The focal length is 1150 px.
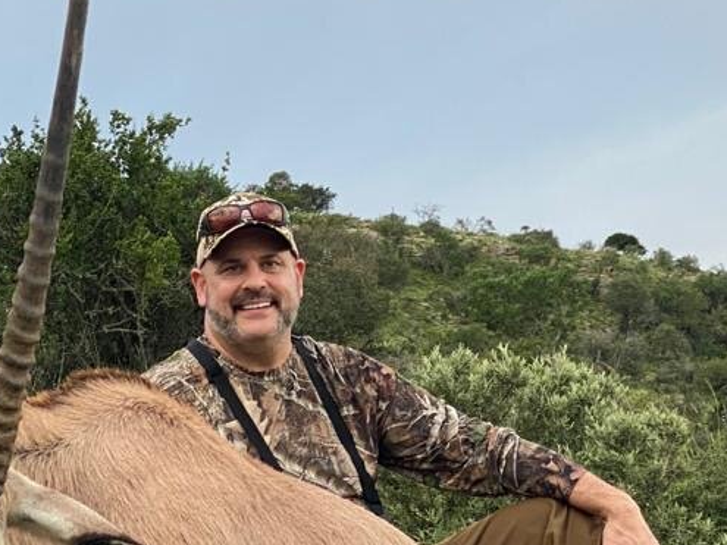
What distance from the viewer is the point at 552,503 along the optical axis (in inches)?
224

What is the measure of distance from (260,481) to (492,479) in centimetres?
192

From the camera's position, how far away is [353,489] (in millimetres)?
5646

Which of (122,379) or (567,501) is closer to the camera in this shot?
(122,379)

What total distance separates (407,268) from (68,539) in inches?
1884

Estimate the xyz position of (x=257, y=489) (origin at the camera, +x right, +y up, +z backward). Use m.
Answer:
(-0.40, -0.81, -4.27)

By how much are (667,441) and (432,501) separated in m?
3.72

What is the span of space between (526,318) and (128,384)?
37.7 metres

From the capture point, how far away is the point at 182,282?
19433mm

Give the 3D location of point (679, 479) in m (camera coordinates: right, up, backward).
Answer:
(2.97, -1.96, -11.06)

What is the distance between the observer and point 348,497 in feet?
18.5

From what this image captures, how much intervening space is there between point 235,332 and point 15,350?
2.31m

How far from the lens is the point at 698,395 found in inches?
1009

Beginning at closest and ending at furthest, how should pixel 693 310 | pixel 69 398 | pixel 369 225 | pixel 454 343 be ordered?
pixel 69 398 < pixel 454 343 < pixel 693 310 < pixel 369 225

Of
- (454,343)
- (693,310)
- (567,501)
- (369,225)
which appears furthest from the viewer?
(369,225)

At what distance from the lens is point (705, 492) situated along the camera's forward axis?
10.9 meters

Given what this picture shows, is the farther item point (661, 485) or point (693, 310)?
point (693, 310)

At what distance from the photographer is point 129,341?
1925 cm

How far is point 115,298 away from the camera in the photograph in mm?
19284

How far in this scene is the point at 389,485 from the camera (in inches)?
371

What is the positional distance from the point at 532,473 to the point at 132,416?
236cm

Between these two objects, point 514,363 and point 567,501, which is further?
point 514,363

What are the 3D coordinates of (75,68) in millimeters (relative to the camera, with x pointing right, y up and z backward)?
(-804, 569, -3188)
